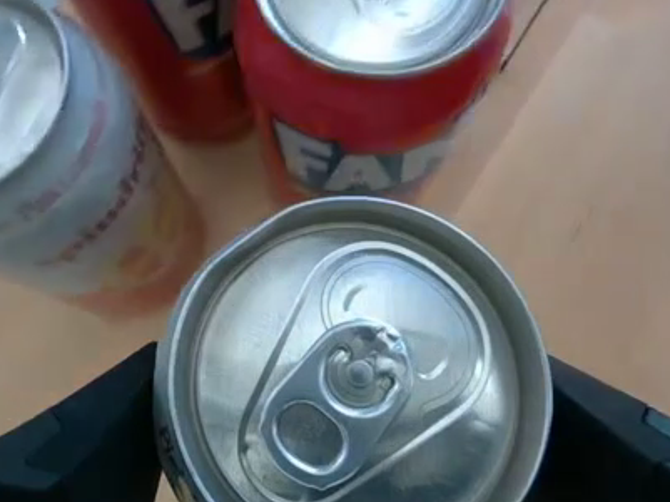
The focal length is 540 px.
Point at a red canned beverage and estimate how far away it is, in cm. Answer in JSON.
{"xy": [370, 39], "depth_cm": 11.3}
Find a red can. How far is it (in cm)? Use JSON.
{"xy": [154, 7], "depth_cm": 14.7}
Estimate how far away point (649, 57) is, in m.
0.39
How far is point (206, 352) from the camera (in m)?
0.08
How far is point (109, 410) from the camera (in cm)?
7.5
